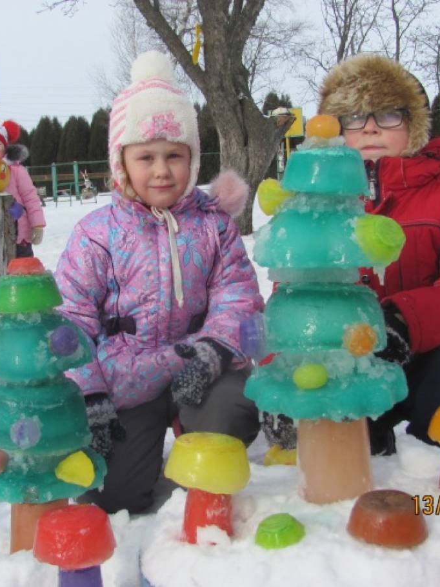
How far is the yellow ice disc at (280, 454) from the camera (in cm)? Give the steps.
Endpoints: (264, 455), (296, 455)
Actual span ~ 10.5 cm
Apparent span = 296 - 264 = 32 px
Focal length ~ 700 px
Distance from the camera = focal length * actual span / apparent span = 700 * 10.5 / 32 = 229.7 cm
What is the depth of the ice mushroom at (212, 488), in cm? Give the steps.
Endpoints: (194, 432), (194, 544)
Actual span ~ 25.6 cm
Apparent span = 544 - 432 = 112 px
Distance from the camera = focal length * actual span / apparent span = 700 * 25.6 / 112 = 160.0 cm
